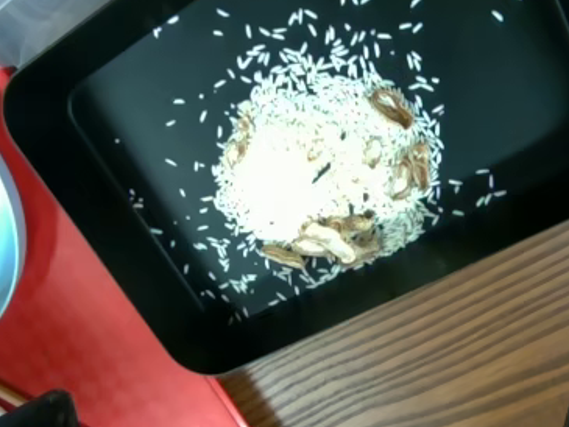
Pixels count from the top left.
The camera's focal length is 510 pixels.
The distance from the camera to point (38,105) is 27.1cm.
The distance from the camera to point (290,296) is 30.3cm.
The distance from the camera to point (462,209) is 26.8cm.
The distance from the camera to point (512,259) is 27.5cm.
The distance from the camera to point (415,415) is 31.8cm.
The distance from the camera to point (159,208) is 30.1cm.
